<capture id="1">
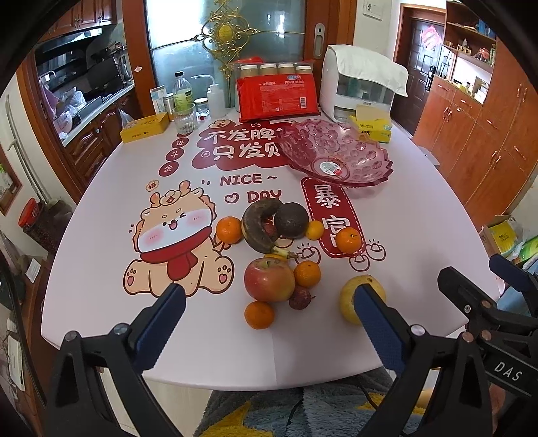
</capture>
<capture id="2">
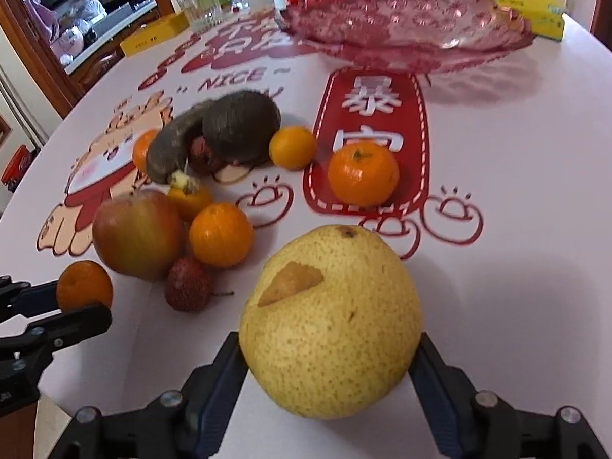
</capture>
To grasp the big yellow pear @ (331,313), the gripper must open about 64 millimeters.
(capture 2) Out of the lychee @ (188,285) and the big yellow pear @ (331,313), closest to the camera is the big yellow pear.
